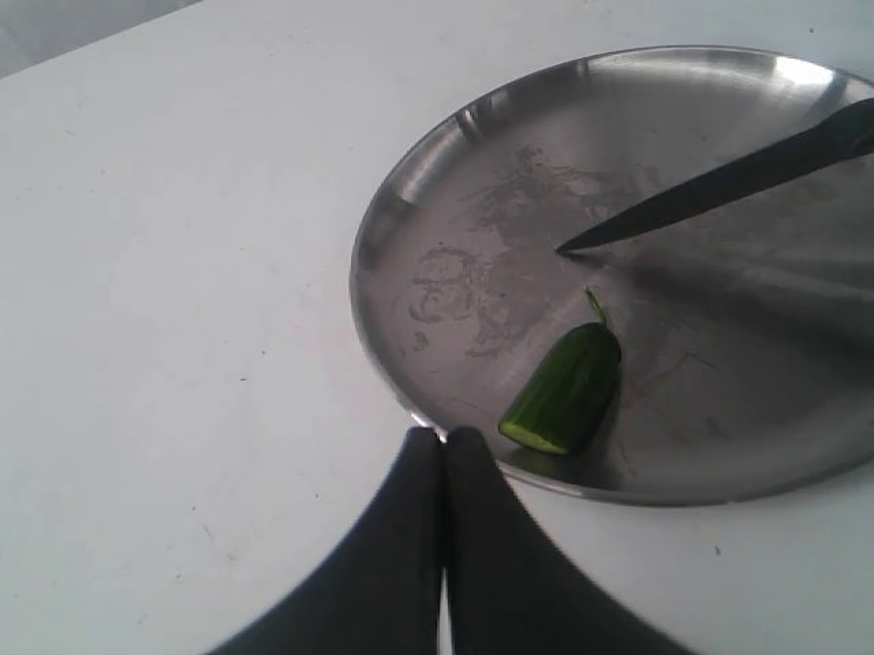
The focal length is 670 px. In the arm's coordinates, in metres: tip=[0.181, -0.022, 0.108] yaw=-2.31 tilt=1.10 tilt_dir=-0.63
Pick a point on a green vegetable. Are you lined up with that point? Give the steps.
Green vegetable: pixel (556, 412)
Where the gripper would land if lowered straight down: (514, 641)
Offset right in the image ≈ 0.021 m
Offset up in the image ≈ 0.054 m
Image right, in the arm's axes = (cos(yaw), sin(yaw)) = (cos(-2.31), sin(-2.31)) = (-0.674, -0.739)
Image up, in the arm's axes = (-sin(yaw), cos(yaw)) = (0.739, -0.674)
Move = offset right · image right + offset up · image up = 0.021 · (-0.674, -0.739) + 0.054 · (0.739, -0.674) = (0.026, -0.052) m
Goal = tip + move = (0.181, -0.022) + (0.026, -0.052) = (0.207, -0.074) m
Distance to move = √(0.026² + (-0.052)²) = 0.058 m
Lined up (within 0.02 m)? 0.058 ≥ 0.02, so no
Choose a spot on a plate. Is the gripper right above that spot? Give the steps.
Plate: pixel (739, 306)
Where the gripper would land if lowered straight down: (514, 641)
Offset right in the image ≈ 0.092 m
Offset up in the image ≈ 0.108 m
Image right, in the arm's axes = (cos(yaw), sin(yaw)) = (cos(-2.31), sin(-2.31)) = (-0.674, -0.739)
Image up, in the arm's axes = (-sin(yaw), cos(yaw)) = (0.739, -0.674)
Move = offset right · image right + offset up · image up = 0.092 · (-0.674, -0.739) + 0.108 · (0.739, -0.674) = (0.018, -0.141) m
Goal = tip + move = (0.181, -0.022) + (0.018, -0.141) = (0.199, -0.163) m
Distance to move = √(0.018² + (-0.141)²) = 0.142 m
Lined up (within 0.02 m)? 0.142 ≥ 0.02, so no
